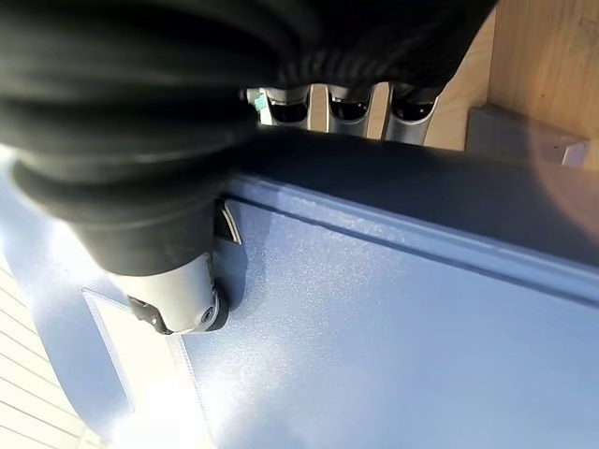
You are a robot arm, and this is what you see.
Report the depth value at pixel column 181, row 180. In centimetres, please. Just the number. 6.2
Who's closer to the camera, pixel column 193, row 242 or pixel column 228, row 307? pixel column 193, row 242
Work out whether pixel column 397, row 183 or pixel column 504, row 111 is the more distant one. pixel column 504, row 111
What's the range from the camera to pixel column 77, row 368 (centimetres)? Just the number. 17.4
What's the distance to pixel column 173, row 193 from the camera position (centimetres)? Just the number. 6.2
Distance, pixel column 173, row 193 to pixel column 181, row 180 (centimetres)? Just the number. 0.3
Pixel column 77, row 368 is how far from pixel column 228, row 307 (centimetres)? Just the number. 13.7
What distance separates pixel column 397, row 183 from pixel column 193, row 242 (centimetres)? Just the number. 5.6
